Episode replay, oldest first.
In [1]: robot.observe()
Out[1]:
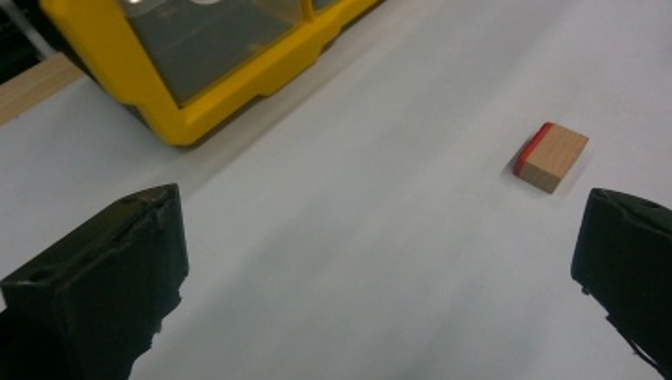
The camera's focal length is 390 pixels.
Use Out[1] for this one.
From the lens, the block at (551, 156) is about 21 cm away.
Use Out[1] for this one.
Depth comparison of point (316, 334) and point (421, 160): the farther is point (421, 160).
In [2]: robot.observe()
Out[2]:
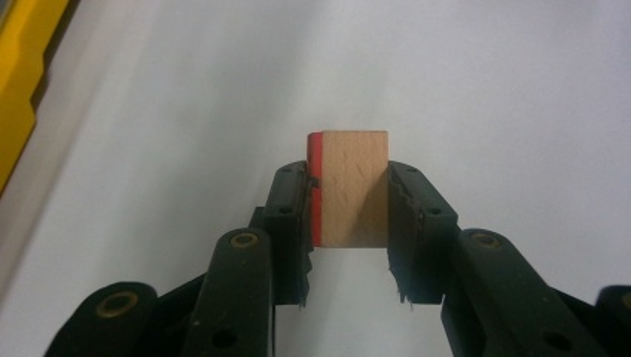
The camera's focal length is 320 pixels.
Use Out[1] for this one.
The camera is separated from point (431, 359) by 17 cm.
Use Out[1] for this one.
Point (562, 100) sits 25 cm from the camera.
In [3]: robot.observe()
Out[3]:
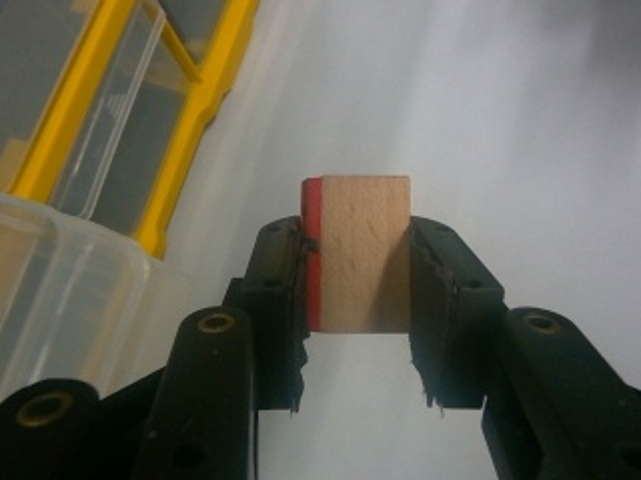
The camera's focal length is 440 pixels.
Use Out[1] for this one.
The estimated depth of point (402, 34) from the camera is 31 cm.
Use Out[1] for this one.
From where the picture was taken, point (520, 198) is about 21 cm away.
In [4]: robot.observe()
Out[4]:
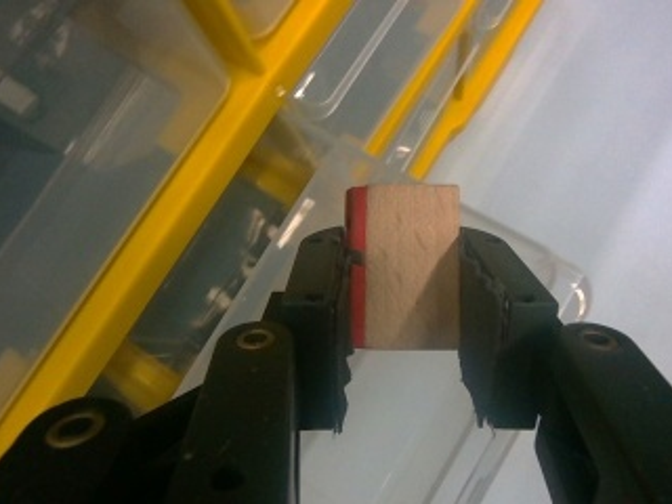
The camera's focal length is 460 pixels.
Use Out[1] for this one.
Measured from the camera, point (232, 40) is 25 cm away.
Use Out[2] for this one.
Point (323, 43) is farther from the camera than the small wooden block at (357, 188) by 9 cm.
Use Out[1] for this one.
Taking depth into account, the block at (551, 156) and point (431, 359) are 12 cm apart.
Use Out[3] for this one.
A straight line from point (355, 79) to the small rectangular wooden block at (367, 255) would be 24 cm long.
